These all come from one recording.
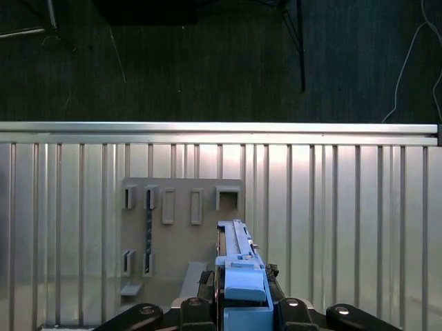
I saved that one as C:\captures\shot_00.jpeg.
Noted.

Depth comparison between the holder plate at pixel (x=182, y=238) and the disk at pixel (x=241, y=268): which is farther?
The holder plate is the farther one.
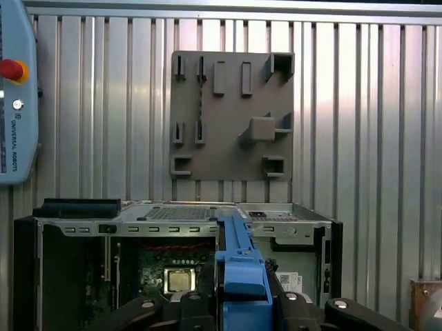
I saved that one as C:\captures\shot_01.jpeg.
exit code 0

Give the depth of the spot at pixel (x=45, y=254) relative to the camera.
30.6 cm from the camera.
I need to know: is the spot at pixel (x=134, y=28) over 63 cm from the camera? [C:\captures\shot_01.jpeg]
no
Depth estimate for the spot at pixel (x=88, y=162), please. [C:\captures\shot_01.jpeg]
Looks like 46.1 cm.
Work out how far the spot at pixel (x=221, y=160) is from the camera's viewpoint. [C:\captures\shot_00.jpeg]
Looks like 46.9 cm.
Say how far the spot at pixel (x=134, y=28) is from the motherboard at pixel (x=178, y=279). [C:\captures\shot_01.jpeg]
Around 42.8 cm.
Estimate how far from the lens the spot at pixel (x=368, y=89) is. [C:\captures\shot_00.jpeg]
Close to 128.3 cm.
